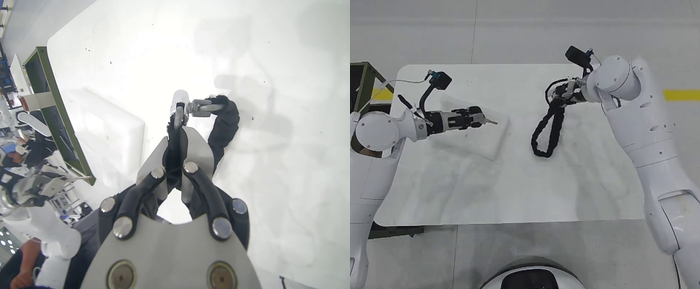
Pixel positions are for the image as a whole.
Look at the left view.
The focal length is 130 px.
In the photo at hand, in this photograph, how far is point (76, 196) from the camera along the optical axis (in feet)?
13.599

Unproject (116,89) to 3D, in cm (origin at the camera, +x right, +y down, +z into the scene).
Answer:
(-13.4, -12.0, 30.4)

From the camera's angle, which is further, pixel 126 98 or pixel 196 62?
pixel 126 98

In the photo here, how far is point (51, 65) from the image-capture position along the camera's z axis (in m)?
0.432

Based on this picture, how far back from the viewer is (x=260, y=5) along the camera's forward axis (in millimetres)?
129

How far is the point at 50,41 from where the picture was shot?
0.387 m

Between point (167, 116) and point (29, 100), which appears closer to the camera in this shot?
point (167, 116)

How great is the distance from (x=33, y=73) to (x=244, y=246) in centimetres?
112.5

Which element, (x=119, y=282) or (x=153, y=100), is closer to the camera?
(x=119, y=282)

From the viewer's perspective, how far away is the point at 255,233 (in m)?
0.261

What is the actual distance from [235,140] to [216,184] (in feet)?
0.339

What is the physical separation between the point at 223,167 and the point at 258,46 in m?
0.184

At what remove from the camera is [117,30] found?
23.8 cm

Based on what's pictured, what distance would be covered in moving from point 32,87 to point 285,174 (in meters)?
1.151

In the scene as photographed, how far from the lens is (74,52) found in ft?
1.107

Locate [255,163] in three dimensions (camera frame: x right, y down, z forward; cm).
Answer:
(13.1, 3.7, 20.4)

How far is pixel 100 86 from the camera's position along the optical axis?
33.1 cm
